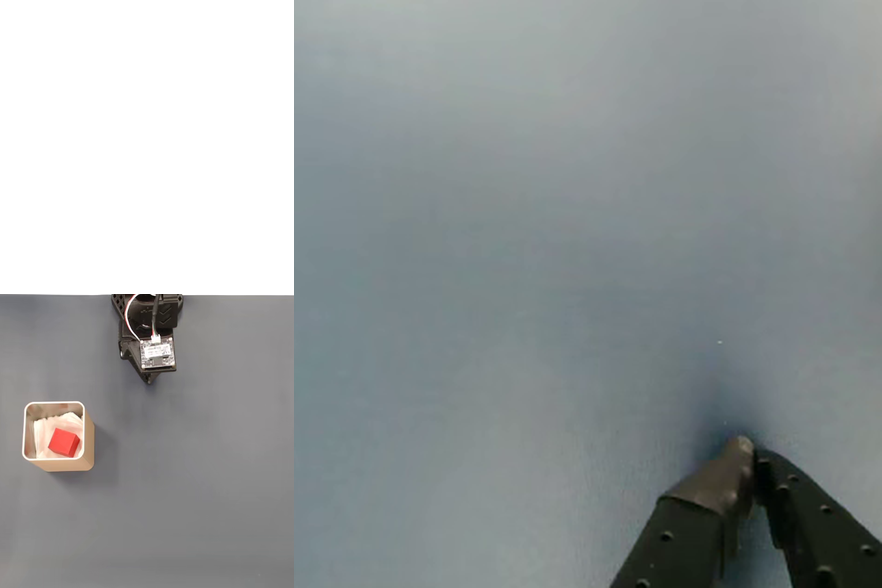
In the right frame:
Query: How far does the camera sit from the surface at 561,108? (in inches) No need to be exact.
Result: 5 in
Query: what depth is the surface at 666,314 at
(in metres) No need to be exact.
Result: 0.12 m
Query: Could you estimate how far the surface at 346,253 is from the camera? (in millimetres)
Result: 139 mm
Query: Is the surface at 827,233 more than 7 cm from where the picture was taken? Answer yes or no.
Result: Yes
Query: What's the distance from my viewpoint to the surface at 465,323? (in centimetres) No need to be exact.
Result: 13 cm
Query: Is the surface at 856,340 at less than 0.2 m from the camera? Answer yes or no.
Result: Yes
